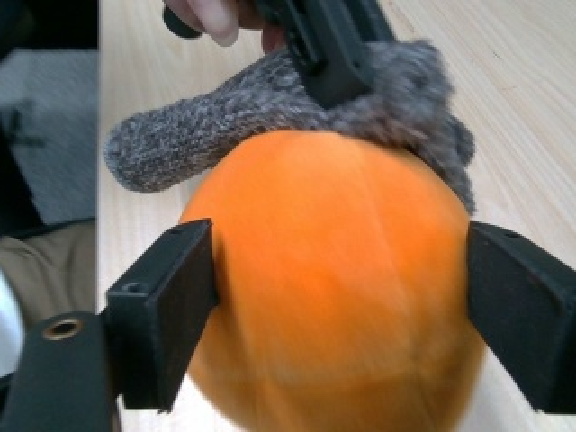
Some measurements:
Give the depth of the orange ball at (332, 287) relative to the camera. 8.5 cm
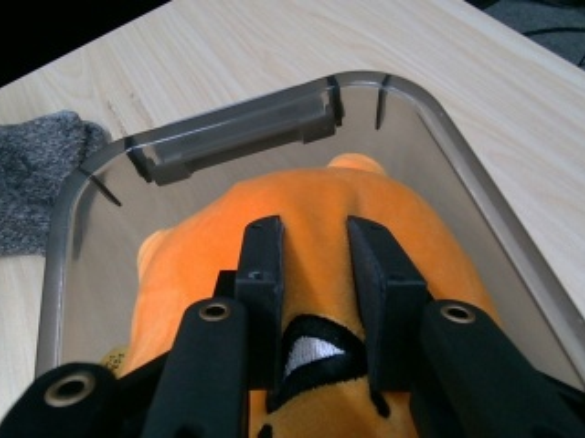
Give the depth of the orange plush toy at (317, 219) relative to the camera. 10.9 cm
